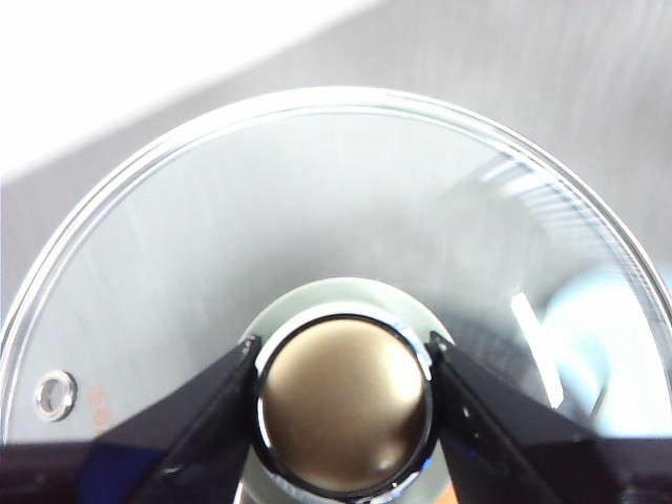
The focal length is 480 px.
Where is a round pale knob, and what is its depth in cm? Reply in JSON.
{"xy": [343, 393], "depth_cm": 10.4}
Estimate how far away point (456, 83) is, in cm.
64.0
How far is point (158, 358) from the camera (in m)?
0.490
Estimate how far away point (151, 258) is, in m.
0.526
